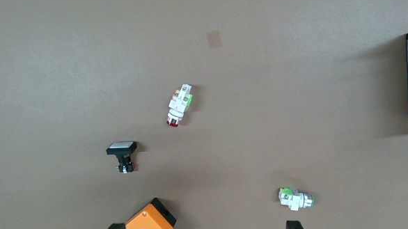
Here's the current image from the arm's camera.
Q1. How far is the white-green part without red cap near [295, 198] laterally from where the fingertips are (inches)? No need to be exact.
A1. 6 inches right

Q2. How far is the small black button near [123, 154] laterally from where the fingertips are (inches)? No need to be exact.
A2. 7 inches left

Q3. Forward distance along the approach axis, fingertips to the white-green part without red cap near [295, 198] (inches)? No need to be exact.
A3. 13 inches

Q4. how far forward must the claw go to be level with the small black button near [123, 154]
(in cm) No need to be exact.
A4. 36 centimeters

